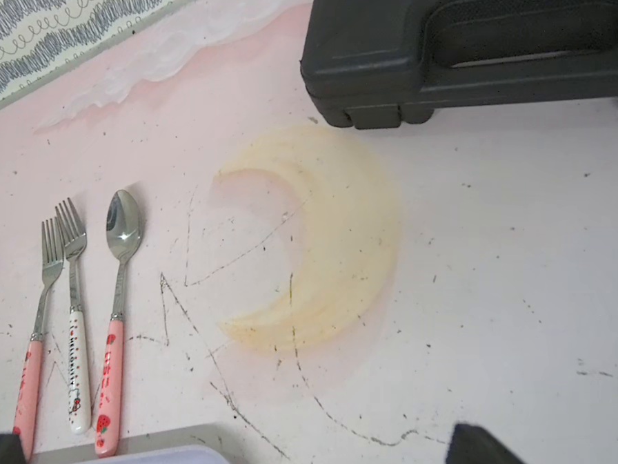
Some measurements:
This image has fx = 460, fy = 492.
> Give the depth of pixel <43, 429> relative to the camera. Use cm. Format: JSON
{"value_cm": 32.1}
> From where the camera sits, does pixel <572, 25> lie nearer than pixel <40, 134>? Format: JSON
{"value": true}
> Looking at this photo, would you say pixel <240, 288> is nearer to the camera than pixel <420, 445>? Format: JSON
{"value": false}
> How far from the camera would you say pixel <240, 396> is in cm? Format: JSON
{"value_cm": 28.5}
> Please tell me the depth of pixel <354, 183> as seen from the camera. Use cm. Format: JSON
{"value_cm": 31.1}
